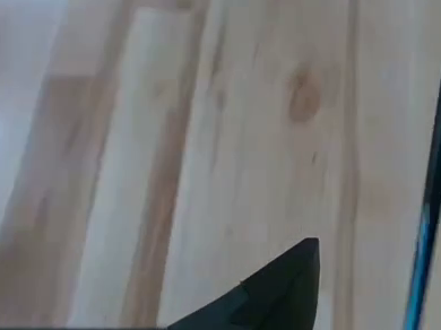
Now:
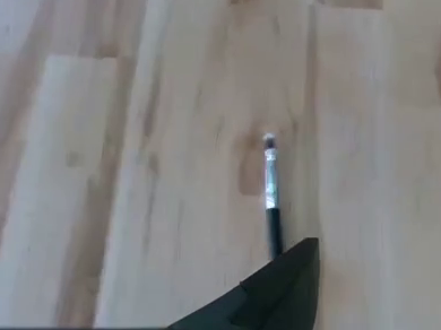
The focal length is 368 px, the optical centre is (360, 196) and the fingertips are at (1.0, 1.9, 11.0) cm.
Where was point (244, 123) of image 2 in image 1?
[295, 65]
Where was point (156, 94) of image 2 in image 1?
[223, 40]
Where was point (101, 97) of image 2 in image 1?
[178, 43]
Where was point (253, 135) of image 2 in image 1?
[302, 74]
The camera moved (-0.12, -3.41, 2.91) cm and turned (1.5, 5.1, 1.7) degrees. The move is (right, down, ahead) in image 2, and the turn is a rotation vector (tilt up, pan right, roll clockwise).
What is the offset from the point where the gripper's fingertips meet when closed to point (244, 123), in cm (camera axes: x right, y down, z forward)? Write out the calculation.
In image 1: (295, 65)
Lens distortion: small
Without the rotation = (295, 65) rotated by (-1.5, -5.1, -1.7) degrees = (258, 76)
Disparity in y = 76 - 123 = -47 px
Pixels from centre = 76 - 196 = -120 px
Depth = (focal length * move down - pixels from centre * move ahead) / disparity = (368 * (-3.41) - (-120) * 2.91) / (-47) = (-1254.88 - (-349.2)) / (-47) = -905.68 / (-47) = 19.3 cm
Right of the camera = (x - centre x) * depth / focal length = (244 - 360) * 19.3 / 368 = -6.1 cm
Down from the camera = (y - centre y) * depth / focal length = (123 - 196) * 19.3 / 368 = -3.8 cm
From the fingertips = (right, down, depth) - fingertips = (-6.1, -3.8, 19.3) - (1.0, 1.9, 11.0) = (-7.1, -5.7, 8.3) cm
Between the fingers? no
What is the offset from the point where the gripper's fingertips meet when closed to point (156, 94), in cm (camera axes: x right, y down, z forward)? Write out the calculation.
In image 1: (223, 40)
Lens distortion: small
Without the rotation = (223, 40) rotated by (-1.5, -5.1, -1.7) degrees = (181, 50)
Disparity in y = 50 - 94 = -44 px
Pixels from centre = 50 - 196 = -146 px
Depth = (focal length * move down - pixels from centre * move ahead) / disparity = (368 * (-3.41) - (-146) * 2.91) / (-44) = (-1254.88 - (-424.86)) / (-44) = -830.02 / (-44) = 18.9 cm
Right of the camera = (x - centre x) * depth / focal length = (156 - 360) * 18.9 / 368 = -10.5 cm
Down from the camera = (y - centre y) * depth / focal length = (94 - 196) * 18.9 / 368 = -5.2 cm
From the fingertips = (right, down, depth) - fingertips = (-10.5, -5.2, 18.9) - (1.0, 1.9, 11.0) = (-11.5, -7.1, 7.9) cm
Between the fingers? no
